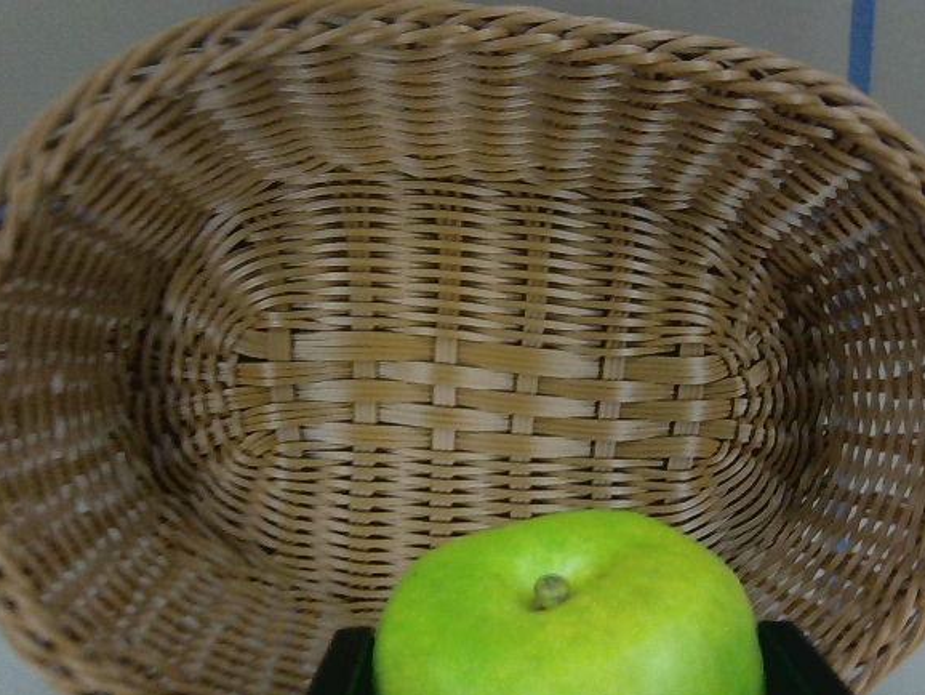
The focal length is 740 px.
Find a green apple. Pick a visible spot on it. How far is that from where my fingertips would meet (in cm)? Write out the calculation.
Where the fingertips would meet: at (562, 652), depth ≈ 16.0 cm
Green apple: at (584, 639), depth ≈ 13.7 cm
Ahead = object depth - fingertip depth = 13.7 - 16.0 = -2.3 cm
Right of the fingertips ≈ 0.2 cm
Down from the fingertips ≈ -1.1 cm
Distance = √(ahead² + right² + down²) = √((-2.3)² + 0.2² + (-1.1)²) = 2.6 cm
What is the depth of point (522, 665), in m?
0.13
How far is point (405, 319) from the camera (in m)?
0.29
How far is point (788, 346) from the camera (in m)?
0.31
